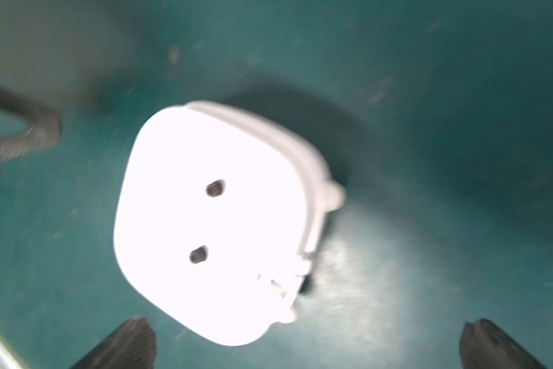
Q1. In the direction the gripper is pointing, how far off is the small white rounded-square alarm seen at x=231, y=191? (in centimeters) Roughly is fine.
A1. roughly 6 cm

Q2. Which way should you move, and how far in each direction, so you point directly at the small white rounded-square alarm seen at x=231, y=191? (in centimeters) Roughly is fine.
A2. 3 cm to the left, 1 cm up

